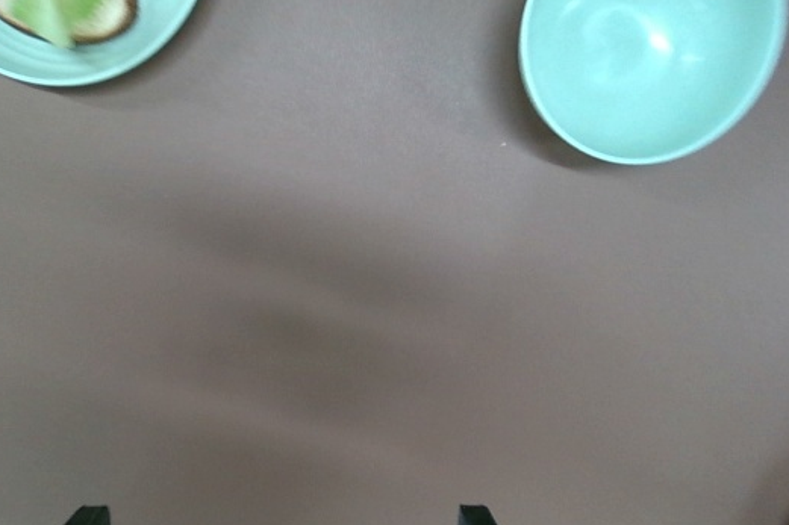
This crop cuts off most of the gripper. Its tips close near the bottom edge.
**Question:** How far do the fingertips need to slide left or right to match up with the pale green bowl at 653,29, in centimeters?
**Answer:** Compared with the fingertips, the pale green bowl at 653,29 sits off to the side by 20.2 centimeters to the right.

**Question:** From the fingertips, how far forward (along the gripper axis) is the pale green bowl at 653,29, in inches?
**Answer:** Measured along the approach axis, the fingertips are short of the pale green bowl at 653,29 by 7.6 inches.

